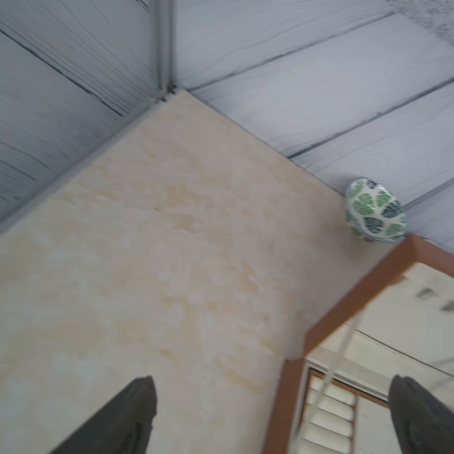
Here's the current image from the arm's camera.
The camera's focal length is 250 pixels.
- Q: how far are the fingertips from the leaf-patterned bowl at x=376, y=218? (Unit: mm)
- About 447 mm from the leaf-patterned bowl at x=376, y=218.
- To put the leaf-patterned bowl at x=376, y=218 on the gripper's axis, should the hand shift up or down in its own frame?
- It's down.
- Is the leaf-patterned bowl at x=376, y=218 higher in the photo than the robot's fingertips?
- Yes.
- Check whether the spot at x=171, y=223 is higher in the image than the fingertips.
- Yes.
